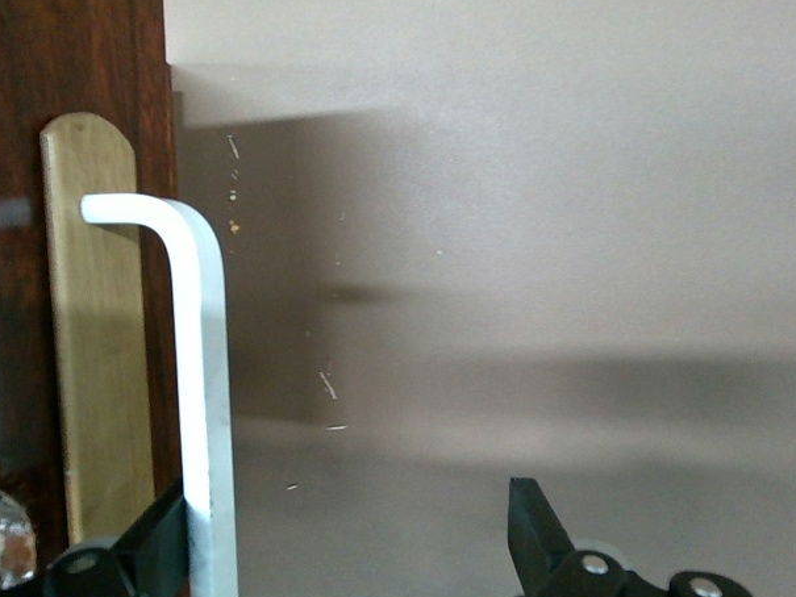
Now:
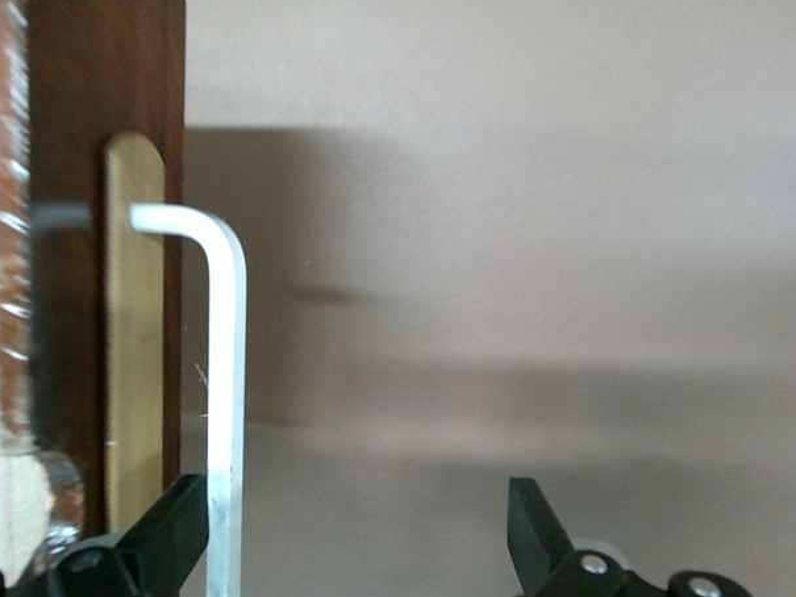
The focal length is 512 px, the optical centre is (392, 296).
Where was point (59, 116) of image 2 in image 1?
moved
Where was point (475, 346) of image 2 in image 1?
[646, 339]
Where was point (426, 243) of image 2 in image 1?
[579, 221]
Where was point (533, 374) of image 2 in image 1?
[722, 370]
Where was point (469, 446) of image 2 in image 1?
[642, 458]
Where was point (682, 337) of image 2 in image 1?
out of view
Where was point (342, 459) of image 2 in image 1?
[488, 475]
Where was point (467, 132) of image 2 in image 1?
[625, 84]
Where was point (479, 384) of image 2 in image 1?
[652, 384]
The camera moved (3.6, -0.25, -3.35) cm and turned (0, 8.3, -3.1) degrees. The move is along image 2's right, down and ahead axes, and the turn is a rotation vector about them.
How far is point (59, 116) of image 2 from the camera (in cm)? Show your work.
Same point in image 1: it moved, so can't triangulate
Depth by eye ~ 12.3 cm
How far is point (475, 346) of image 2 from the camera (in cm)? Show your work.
Same point in image 1: (646, 339)
Lens distortion: small
With the camera's turn undone = (646, 339) rotated by (0, -8.3, 3.1) degrees = (557, 347)
Disparity in x = 557 - 475 = 82 px
Pixels from centre = 557 - 392 = 165 px
Depth = (focal length * move right - pixels from centre * move ahead) / disparity = (512 * 3.6 - 165 * (-3.35)) / 82 = (1843.2 - (-552.75)) / 82 = 2395.95 / 82 = 29.2 cm
